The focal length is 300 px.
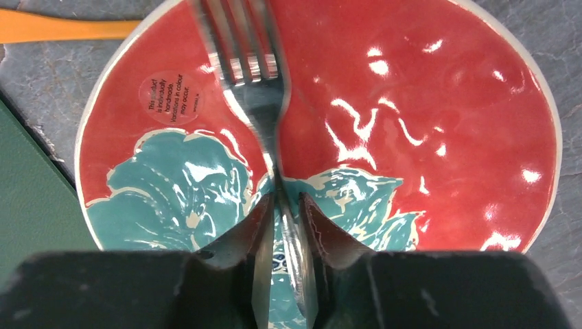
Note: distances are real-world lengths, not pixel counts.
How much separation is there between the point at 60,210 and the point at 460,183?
218 millimetres

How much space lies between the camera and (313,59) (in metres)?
0.121

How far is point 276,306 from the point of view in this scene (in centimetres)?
18.3

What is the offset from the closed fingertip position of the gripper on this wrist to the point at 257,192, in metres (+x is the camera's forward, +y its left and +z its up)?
(0.001, 0.014, 0.003)

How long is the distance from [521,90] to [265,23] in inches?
4.24

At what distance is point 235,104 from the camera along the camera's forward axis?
0.119 meters

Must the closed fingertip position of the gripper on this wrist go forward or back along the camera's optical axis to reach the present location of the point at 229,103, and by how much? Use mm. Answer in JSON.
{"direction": "back", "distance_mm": 29}

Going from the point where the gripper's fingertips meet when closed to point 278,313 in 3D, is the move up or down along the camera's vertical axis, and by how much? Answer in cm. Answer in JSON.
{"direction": "down", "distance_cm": 7.6}

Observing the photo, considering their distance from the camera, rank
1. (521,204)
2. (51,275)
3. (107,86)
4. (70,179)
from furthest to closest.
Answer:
(70,179) > (521,204) > (107,86) > (51,275)

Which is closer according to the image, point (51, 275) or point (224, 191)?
point (51, 275)

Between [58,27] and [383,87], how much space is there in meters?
0.140

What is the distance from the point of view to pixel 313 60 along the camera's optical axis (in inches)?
4.76

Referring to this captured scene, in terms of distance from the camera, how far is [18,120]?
0.477 ft

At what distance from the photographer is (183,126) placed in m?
0.131

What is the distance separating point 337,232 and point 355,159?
56mm

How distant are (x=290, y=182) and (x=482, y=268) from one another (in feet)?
0.379

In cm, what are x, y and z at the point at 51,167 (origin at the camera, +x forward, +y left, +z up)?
(15.6, 12.6, -0.1)

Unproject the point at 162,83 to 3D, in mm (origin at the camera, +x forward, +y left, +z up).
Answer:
(116, 50, 32)

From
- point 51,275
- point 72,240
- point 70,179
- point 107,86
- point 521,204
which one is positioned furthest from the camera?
point 72,240

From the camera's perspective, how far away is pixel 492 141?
0.132 m

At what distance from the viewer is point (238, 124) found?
13.2cm

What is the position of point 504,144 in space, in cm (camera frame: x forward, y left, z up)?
(13.1, -9.6, 0.9)

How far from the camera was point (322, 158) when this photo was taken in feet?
0.462

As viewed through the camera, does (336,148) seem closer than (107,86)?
No

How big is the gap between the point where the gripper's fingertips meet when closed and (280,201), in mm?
3

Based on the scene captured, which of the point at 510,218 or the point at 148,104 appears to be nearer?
the point at 148,104
